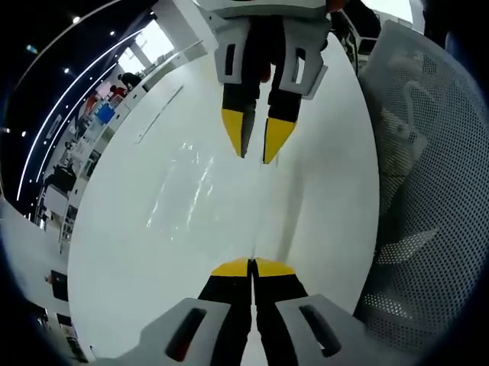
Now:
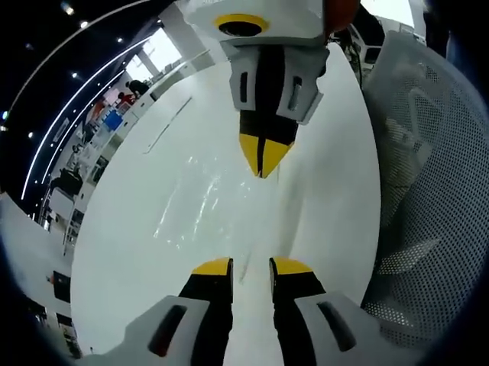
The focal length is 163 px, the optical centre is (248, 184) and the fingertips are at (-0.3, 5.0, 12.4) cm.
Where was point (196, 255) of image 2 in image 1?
[193, 247]
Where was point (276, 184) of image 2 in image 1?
[275, 171]
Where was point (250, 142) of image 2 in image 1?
[233, 119]
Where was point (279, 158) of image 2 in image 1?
[284, 139]
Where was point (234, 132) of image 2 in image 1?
[217, 111]
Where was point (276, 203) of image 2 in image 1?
[275, 191]
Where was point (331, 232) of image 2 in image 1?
[332, 224]
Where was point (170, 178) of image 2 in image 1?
[162, 166]
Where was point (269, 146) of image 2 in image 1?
[272, 124]
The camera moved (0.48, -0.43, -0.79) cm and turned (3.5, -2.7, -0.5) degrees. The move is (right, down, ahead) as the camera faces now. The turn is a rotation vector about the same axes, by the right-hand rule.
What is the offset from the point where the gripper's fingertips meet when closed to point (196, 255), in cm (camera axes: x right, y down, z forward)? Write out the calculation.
Same point in image 1: (193, 247)
Lens distortion: small
Without the rotation = (193, 247) rotated by (-3.5, 2.7, 0.5) degrees = (200, 257)
Parallax in x = 200 - 196 = 4 px, too small to triangulate
Depth by eye ≈ 20.1 cm
Right of the camera ≈ -7.2 cm
Down from the camera ≈ 9.8 cm
Offset = (right, down, depth) - fingertips = (-7.2, 9.8, 20.1) - (-0.3, 5.0, 12.4) = (-6.9, 4.8, 7.7) cm
Between the fingers? no
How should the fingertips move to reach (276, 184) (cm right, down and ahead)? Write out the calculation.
Same point in image 1: (275, 171)
Lens distortion: small
Without the rotation = (275, 171) rotated by (-3.5, 2.7, 0.5) degrees = (283, 181)
Parallax in x = 283 - 276 = 7 px, too small to triangulate
Depth by eye ≈ 21.1 cm
Right of the camera = (x - centre x) * depth / focal length = (276 - 248) * 21.1 / 163 = 3.6 cm
Down from the camera = (y - centre y) * depth / focal length = (184 - 184) * 21.1 / 163 = 0.0 cm
Offset = (right, down, depth) - fingertips = (3.6, 0.0, 21.1) - (-0.3, 5.0, 12.4) = (3.9, -5.0, 8.7) cm
Between the fingers? no
